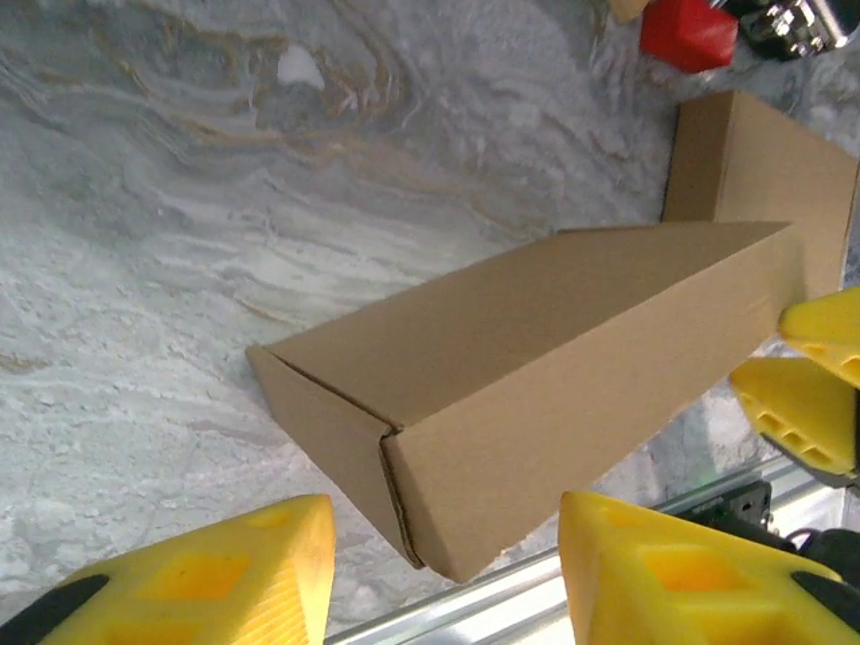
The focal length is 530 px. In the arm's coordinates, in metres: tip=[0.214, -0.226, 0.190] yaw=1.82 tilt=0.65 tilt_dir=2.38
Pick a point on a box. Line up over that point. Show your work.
Box: pixel (481, 393)
Going straight down, the gripper lands at: (234, 363)
Error right in the image ~ 0.030 m
Error up in the image ~ 0.013 m (measured in the arm's xy plane; from this camera angle, the point appears below the landing spot)
Image right, in the arm's axes = (cos(yaw), sin(yaw)) = (cos(1.82), sin(1.82)) = (-0.247, 0.969)
Image up, in the arm's axes = (-sin(yaw), cos(yaw)) = (-0.969, -0.247)
Move = error right * image right + error up * image up = 0.030 * (-0.247, 0.969) + 0.013 * (-0.969, -0.247) = (-0.020, 0.026) m
Target = tip + move = (0.214, -0.226) + (-0.020, 0.026) = (0.194, -0.200) m
Distance to move = sqrt((-0.020)**2 + 0.026**2) = 0.033 m
Lined up before the move (within 0.02 m)? 0.033 >= 0.02, so no
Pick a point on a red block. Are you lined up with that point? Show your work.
Red block: pixel (688, 34)
Going straight down, the gripper lands at: (234, 363)
Error right in the image ~ 0.272 m
Error up in the image ~ 0.189 m
Image right, in the arm's axes = (cos(yaw), sin(yaw)) = (cos(1.82), sin(1.82)) = (-0.247, 0.969)
Image up, in the arm's axes = (-sin(yaw), cos(yaw)) = (-0.969, -0.247)
Move = error right * image right + error up * image up = 0.272 * (-0.247, 0.969) + 0.189 * (-0.969, -0.247) = (-0.250, 0.217) m
Target = tip + move = (0.214, -0.226) + (-0.250, 0.217) = (-0.036, -0.009) m
Distance to move = sqrt((-0.250)**2 + 0.217**2) = 0.331 m
Lined up (within 0.02 m)? 0.331 >= 0.02, so no
